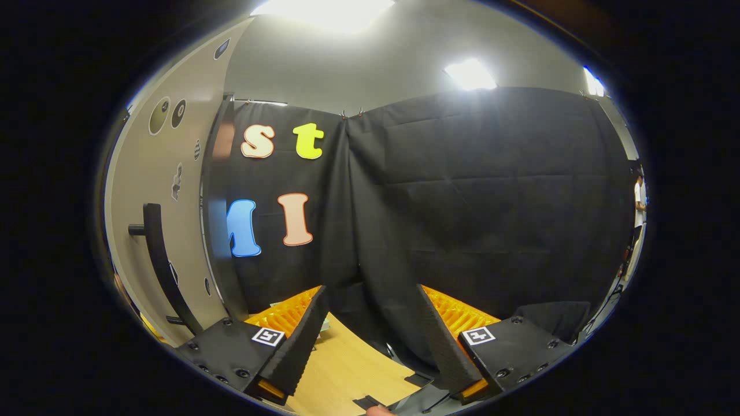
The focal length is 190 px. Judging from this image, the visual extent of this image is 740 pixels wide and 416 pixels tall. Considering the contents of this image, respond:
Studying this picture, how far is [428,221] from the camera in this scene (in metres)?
0.728

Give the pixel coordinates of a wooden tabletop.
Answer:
(341, 364)

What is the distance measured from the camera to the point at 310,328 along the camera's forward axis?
93mm

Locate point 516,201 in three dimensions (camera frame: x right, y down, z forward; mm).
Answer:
(530, -46, 523)

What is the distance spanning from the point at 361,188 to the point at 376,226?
9.16 inches

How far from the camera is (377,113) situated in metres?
0.915

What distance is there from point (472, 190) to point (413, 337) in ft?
2.630

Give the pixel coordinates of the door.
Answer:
(144,190)

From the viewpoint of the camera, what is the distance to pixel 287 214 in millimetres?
828

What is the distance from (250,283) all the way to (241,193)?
1.535ft

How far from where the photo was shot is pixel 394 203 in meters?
0.821

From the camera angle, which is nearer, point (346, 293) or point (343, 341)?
point (343, 341)

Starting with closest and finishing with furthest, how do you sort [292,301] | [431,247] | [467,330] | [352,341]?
[467,330] < [292,301] < [352,341] < [431,247]

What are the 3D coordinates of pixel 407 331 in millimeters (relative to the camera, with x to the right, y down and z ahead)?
(174, 650, 709)

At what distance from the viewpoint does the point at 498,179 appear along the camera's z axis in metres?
0.565

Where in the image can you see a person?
(637, 202)

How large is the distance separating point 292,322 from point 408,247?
2.366 feet

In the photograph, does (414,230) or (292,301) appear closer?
(292,301)

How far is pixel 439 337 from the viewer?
7.8 cm

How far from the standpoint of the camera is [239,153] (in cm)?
67.1
